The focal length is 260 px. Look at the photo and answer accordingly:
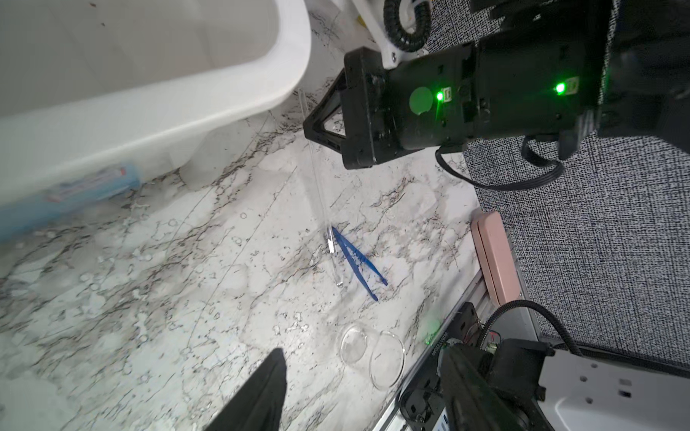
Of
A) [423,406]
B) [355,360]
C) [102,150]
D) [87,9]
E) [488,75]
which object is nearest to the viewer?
[102,150]

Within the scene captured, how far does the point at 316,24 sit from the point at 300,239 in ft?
0.796

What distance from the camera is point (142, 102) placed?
0.070m

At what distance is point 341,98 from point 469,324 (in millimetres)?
402

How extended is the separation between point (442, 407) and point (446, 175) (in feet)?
1.347

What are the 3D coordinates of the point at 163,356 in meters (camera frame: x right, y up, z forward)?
(-0.138, -0.101, 0.205)

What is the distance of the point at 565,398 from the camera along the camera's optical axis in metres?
0.222

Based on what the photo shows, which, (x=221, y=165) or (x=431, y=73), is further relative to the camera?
(x=221, y=165)

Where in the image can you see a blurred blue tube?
(86,188)

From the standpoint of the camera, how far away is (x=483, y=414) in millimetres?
59

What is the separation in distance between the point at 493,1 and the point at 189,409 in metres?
0.323

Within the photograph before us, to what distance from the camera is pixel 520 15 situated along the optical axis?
0.119m

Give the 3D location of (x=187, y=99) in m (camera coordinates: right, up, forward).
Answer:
(-0.045, 0.031, 0.076)

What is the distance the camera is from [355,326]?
0.985 ft

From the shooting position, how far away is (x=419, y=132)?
16.6 centimetres

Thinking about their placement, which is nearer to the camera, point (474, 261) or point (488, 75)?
point (488, 75)

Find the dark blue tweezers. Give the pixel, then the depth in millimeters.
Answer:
(355, 267), 303 millimeters

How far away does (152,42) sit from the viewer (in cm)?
22.0

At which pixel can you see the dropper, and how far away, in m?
(321,192), 0.293 m

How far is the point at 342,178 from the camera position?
31.1 cm
